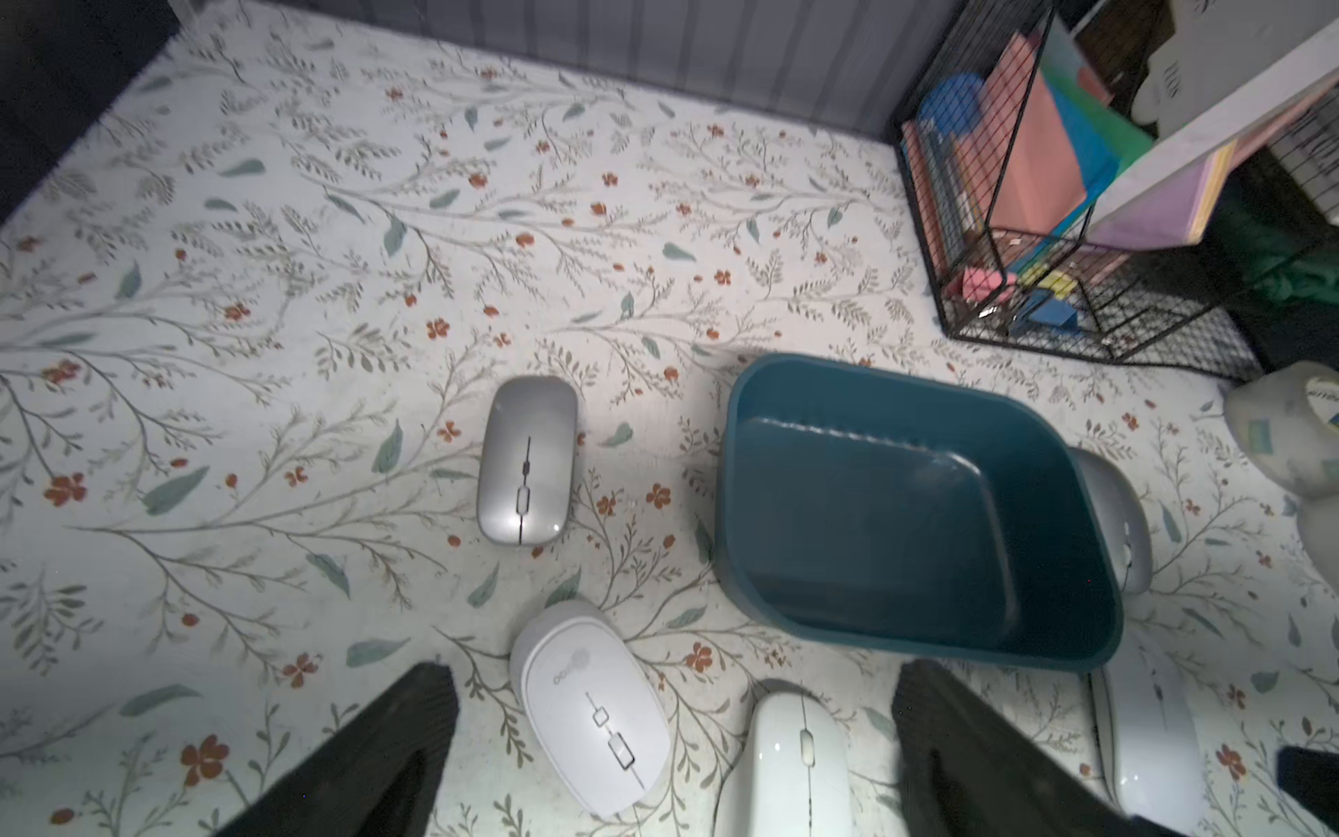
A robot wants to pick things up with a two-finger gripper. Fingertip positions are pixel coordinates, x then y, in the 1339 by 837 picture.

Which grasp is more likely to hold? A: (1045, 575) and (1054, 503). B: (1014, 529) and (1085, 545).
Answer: B

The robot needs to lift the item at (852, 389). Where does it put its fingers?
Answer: [[972, 582], [1006, 700]]

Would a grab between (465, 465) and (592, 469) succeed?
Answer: Yes

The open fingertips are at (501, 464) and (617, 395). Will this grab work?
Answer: No

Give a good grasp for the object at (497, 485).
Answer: [[469, 455], [591, 462]]

